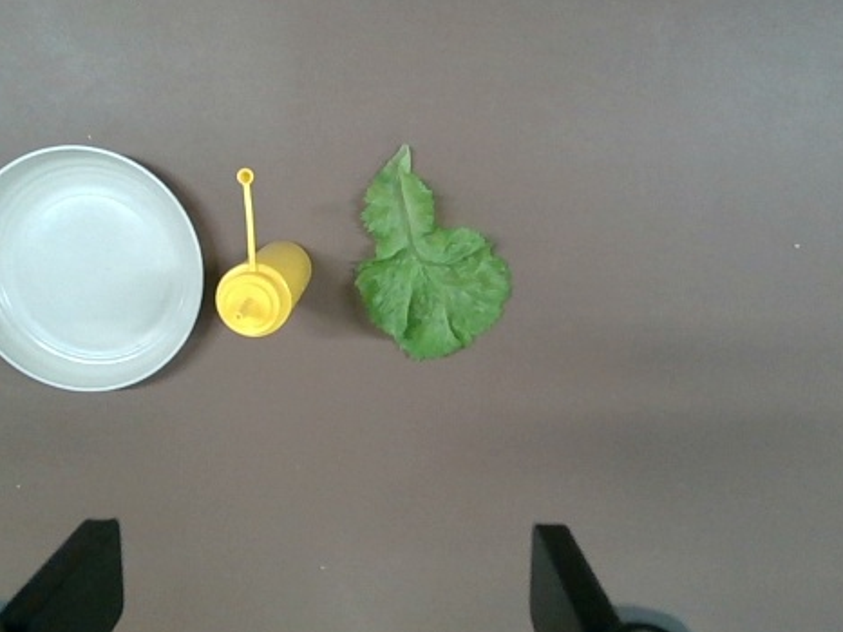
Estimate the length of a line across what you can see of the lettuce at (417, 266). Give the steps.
True size ≈ 14.0 cm
Edges: (366, 206), (476, 336)
Apparent size = √((476 − 366)² + (336 − 206)²) = 170 px
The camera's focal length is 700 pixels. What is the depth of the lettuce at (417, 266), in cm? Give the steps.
Depth = focal length × true size / apparent size = 700 × 14.0 / 170 = 57.6 cm
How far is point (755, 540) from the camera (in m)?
0.616
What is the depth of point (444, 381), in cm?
59.6
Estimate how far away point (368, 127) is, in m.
0.562
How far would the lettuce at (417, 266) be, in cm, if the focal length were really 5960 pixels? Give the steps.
Depth = focal length × true size / apparent size = 5960 × 14.0 / 170 = 490.8 cm
